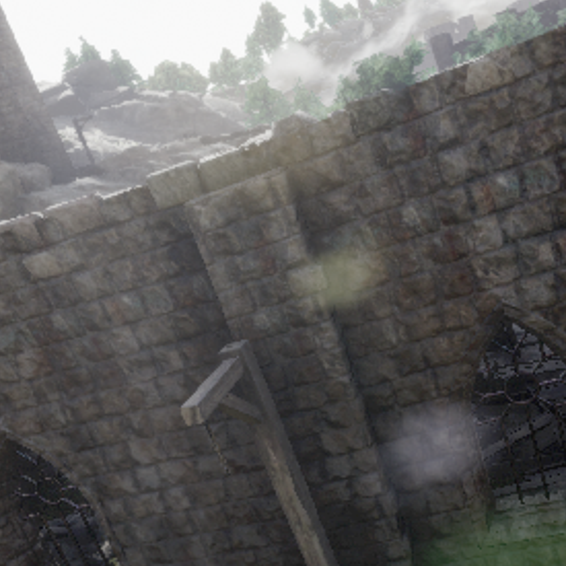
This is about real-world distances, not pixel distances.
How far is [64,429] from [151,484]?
1468 mm

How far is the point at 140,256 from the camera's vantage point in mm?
8785

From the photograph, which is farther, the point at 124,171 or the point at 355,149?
the point at 124,171

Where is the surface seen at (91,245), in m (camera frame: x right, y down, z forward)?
(-2.36, -0.42, 8.93)

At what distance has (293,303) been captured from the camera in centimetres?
801

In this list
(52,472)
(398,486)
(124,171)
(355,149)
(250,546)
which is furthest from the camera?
(124,171)

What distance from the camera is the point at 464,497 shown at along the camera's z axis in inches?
332

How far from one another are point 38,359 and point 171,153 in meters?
37.2

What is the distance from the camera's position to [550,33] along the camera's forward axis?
6682mm

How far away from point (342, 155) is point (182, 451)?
15.6 ft

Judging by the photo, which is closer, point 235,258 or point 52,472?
point 235,258

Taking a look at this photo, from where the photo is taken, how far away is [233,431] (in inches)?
361

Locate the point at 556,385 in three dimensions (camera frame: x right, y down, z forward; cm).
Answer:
(598, 223, 1349)

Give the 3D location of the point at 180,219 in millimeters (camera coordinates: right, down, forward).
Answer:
(-1195, -744, 8471)

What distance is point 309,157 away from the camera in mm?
7765

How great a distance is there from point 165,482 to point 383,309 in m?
4.23

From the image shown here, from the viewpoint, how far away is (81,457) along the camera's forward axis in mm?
9971

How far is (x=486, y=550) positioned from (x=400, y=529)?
1.29 m

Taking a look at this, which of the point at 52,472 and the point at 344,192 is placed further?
the point at 52,472

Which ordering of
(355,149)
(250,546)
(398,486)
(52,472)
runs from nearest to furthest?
(355,149) → (398,486) → (250,546) → (52,472)

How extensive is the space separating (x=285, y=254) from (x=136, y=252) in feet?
6.76

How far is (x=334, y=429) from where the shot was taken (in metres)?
8.33

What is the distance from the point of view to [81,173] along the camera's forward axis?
139 ft
